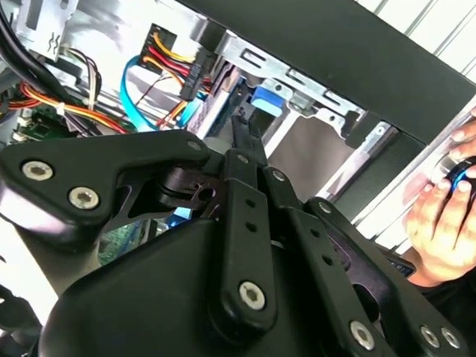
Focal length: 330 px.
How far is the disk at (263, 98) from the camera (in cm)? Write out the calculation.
True size ≈ 1.7 cm
Edges: (253, 93), (282, 108)
Size in the image = √((282 - 253)² + (108 - 93)²) = 33 px
Distance = focal length · true size / size in the image = 330 · 1.7 / 33 = 17.0 cm
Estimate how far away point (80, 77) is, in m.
0.32
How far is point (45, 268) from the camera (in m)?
0.07
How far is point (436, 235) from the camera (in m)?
0.38
